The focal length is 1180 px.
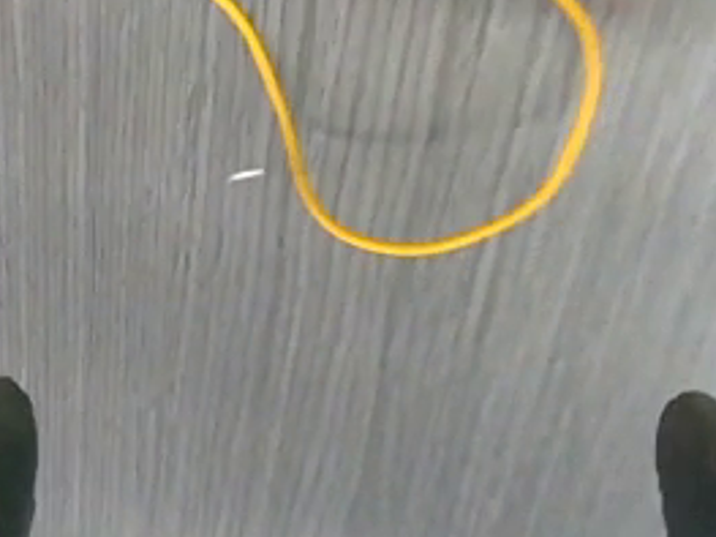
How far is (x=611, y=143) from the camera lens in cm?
21.5

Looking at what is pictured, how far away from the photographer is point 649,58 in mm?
205

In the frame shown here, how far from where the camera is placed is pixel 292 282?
9.59 inches

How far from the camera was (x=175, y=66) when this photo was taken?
221 millimetres

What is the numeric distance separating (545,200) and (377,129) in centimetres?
3.5

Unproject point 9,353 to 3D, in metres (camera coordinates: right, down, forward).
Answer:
(-0.079, 0.019, 0.268)

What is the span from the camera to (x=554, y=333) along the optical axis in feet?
0.788

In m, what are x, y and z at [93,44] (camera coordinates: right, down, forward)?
(-0.049, -0.042, 0.221)

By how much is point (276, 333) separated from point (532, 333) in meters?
0.054

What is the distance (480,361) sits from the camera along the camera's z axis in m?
0.247

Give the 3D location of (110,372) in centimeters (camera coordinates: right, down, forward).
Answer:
(-5.6, 2.3, 26.6)

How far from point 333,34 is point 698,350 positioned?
9.7 cm

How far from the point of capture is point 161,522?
0.291m

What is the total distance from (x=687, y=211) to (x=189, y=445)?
12.6 centimetres

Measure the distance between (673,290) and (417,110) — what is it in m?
0.062

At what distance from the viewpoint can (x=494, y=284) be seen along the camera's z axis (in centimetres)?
23.6

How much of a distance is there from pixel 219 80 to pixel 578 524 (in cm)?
12.9

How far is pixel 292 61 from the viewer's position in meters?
0.216
